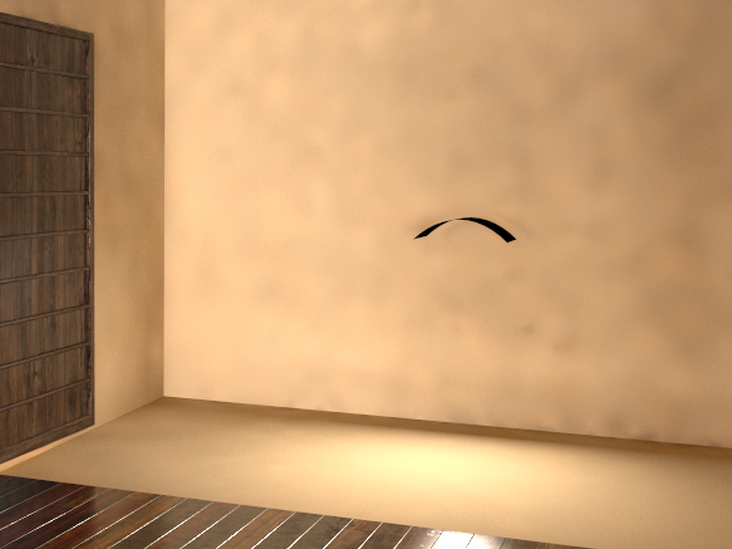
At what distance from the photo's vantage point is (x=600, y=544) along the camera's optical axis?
4.25 m

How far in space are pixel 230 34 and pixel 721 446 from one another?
134 inches

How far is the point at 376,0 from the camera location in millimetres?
5978

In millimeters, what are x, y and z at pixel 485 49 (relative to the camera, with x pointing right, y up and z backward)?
(619, 1171, -5840)

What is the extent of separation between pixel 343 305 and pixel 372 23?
1545mm

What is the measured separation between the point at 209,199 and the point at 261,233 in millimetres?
376

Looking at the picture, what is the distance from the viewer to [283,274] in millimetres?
6263

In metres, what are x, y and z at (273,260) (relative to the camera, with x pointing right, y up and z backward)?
(-0.53, 0.08, -6.27)

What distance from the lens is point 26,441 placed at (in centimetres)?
510

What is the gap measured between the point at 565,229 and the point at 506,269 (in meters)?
0.37

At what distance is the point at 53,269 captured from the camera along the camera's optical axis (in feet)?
17.4

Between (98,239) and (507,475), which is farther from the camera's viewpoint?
(98,239)

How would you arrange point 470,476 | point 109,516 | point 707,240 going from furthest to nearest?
point 707,240, point 470,476, point 109,516

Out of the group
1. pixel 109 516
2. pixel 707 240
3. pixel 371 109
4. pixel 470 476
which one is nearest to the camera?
pixel 109 516

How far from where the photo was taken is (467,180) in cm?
593

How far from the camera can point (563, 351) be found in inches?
231

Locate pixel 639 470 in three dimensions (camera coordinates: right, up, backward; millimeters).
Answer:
(1263, -906, -5243)

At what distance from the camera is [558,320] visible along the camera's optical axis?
5.86 meters

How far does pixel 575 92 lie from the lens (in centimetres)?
573

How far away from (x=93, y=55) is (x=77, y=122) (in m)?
0.36

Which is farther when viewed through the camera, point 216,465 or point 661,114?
point 661,114

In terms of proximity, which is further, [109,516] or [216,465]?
[216,465]

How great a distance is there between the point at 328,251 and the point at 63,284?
1.51 metres
